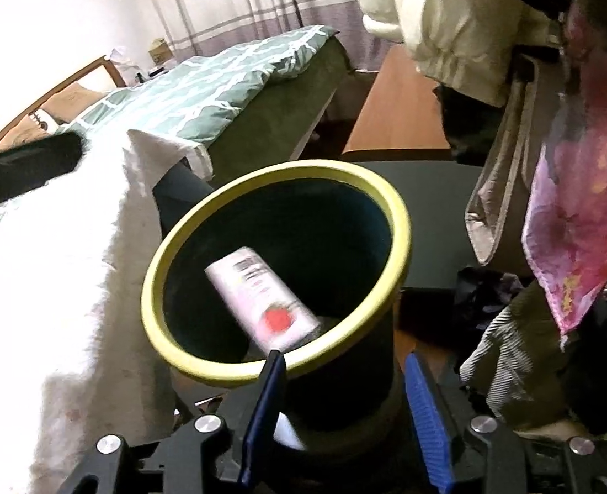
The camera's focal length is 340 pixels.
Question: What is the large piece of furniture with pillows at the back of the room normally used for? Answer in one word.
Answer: Sleeping

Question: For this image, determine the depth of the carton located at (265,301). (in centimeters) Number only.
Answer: 30.0

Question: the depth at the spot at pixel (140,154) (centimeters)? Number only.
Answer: 47.2

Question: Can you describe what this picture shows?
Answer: A gripper is in front of a dark bin with a yellow rim in a bedroom, with a small pink and white carton at the bin's opening and a bed in the background.

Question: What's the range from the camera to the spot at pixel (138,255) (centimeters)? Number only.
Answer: 33.6

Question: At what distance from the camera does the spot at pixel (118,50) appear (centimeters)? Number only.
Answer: 255.5

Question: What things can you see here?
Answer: A yellow-rimmed bin, a pink and white carton, a bed with pillows, curtains, a white cloth, hanging fabrics and bags, and gripper fingers.

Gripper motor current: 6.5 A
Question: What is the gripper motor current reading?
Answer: 6.5 A

